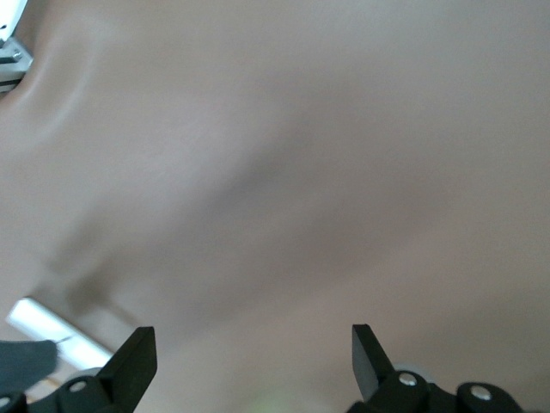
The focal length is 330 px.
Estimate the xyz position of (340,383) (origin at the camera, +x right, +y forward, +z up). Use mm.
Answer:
(131, 679, -360)

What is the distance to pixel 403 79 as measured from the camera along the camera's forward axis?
15.75 inches

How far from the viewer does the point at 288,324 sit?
62.5 cm

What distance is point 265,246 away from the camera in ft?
1.81

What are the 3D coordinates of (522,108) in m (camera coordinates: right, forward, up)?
(0.292, 0.391, 0.117)

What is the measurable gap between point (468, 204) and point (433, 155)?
0.09 metres

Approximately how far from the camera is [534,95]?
0.38m

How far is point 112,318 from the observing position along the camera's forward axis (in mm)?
709

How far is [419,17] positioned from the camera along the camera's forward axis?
36.8 cm

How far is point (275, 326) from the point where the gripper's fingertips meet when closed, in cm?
49.7

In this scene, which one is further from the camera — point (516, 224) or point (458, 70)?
point (516, 224)

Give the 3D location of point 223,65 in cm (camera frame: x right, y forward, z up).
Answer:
(-7.0, 43.1, 18.5)

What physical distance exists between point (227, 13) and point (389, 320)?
0.53m

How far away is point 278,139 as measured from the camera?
1.525 ft

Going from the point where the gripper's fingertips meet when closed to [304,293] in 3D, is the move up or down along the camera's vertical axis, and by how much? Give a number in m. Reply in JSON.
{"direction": "down", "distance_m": 0.091}

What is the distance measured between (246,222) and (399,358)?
0.39 metres

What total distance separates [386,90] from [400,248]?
0.23 metres

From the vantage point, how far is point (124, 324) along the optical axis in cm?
71.1

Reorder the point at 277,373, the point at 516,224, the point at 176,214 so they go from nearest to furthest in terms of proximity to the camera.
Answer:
the point at 516,224 < the point at 176,214 < the point at 277,373

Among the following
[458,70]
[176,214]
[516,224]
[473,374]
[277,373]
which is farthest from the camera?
[277,373]

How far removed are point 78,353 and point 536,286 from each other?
0.91 m

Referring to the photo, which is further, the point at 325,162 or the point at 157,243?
the point at 157,243

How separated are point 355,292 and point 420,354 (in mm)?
183

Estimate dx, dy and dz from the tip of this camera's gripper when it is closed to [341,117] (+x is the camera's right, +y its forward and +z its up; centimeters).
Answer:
(9.5, 27.1, 17.8)

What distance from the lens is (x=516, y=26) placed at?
1.170ft

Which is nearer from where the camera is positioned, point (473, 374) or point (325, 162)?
point (325, 162)

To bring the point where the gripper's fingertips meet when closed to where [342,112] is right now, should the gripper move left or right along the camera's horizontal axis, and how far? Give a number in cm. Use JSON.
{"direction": "right", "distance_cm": 9.6}
